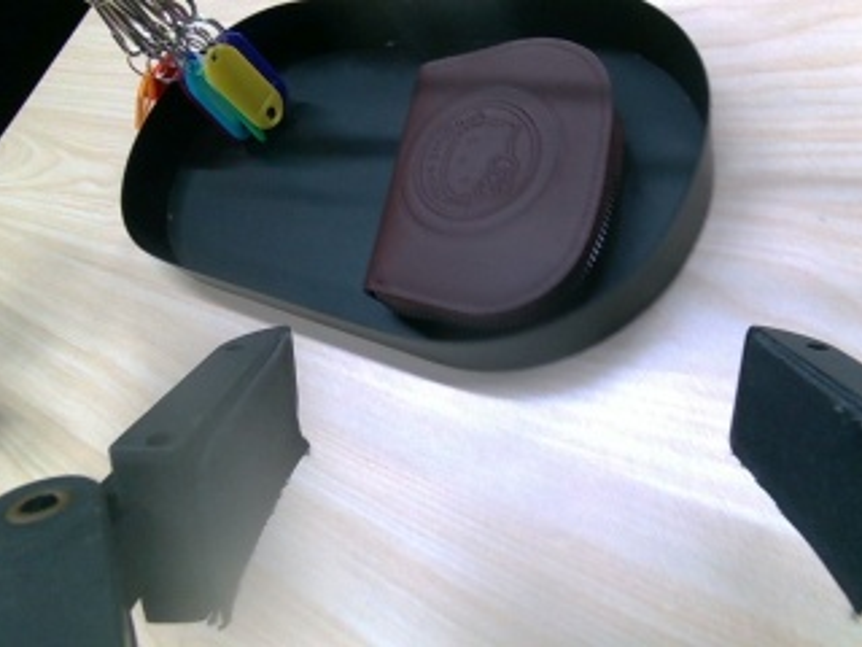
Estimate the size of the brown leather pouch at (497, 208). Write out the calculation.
True size ≈ 11.0 cm
Endpoints: (468, 326), (540, 38)
Size in the image = √((540 - 468)² + (326 - 38)²) = 297 px
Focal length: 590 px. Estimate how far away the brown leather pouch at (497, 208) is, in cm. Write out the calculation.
Distance from the camera = focal length · true size / size in the image = 590 · 11.0 / 297 = 21.9 cm
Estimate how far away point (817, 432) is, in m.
0.079
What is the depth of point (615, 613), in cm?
16.6
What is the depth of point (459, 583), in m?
0.187
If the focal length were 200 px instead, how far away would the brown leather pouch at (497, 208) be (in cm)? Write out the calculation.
Distance from the camera = focal length · true size / size in the image = 200 · 11.0 / 297 = 7.4 cm
